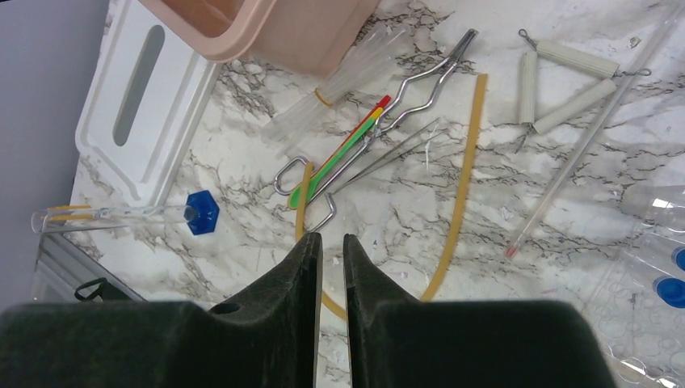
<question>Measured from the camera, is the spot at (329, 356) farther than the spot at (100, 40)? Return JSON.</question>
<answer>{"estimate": false}</answer>
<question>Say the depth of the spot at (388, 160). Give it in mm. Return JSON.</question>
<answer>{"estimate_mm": 321}</answer>
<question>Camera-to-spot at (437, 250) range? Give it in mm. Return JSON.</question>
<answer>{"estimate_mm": 301}</answer>
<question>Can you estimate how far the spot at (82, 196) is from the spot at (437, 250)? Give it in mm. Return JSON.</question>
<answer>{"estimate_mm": 557}</answer>
